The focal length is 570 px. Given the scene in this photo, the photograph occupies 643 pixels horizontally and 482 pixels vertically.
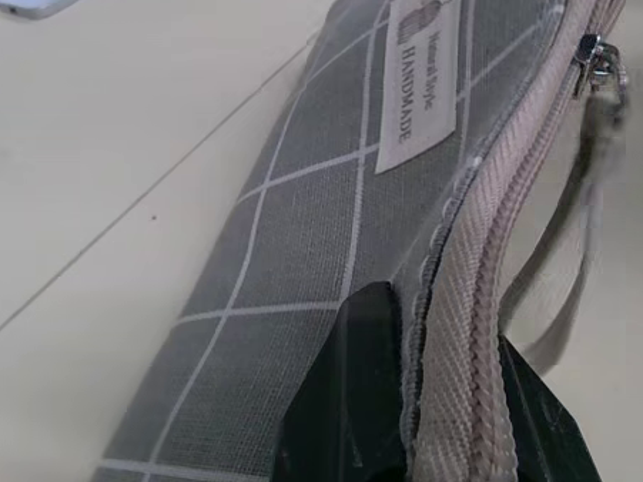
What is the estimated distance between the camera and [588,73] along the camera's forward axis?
0.091 m

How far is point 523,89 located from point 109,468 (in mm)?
120

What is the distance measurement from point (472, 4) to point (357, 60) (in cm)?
4.3

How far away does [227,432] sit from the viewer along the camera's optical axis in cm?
11.4

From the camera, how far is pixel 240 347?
13.2 cm

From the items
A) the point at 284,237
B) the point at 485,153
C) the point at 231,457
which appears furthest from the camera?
the point at 284,237

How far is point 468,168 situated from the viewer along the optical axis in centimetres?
7.9

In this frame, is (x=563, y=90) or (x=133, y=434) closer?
(x=563, y=90)

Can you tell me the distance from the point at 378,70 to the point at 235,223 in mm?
64

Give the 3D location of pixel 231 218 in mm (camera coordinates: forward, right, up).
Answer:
(185, -29, 7)

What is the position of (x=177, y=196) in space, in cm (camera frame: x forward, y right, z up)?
(21.2, -5.3, 1.7)

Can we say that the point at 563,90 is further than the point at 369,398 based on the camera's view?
Yes

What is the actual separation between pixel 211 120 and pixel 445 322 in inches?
7.78

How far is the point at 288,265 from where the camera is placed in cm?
13.9

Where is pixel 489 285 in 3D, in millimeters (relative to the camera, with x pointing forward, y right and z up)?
(66, 20, -5)

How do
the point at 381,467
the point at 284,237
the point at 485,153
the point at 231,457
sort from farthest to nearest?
the point at 284,237 → the point at 231,457 → the point at 485,153 → the point at 381,467

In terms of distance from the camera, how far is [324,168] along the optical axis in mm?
151

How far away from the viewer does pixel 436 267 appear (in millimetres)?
69

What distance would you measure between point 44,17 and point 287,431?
432 mm

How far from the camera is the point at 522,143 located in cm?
8.1

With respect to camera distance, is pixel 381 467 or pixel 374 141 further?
pixel 374 141

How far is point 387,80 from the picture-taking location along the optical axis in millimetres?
145
